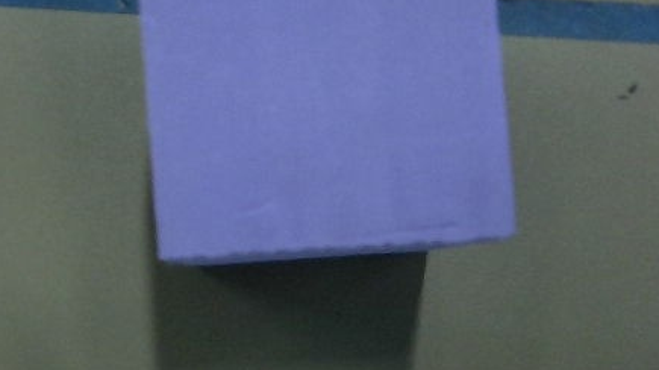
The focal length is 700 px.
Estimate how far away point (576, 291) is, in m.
0.172
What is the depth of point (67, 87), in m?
0.176
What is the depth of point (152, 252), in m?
0.174
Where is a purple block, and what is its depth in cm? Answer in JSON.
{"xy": [321, 31], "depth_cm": 11.6}
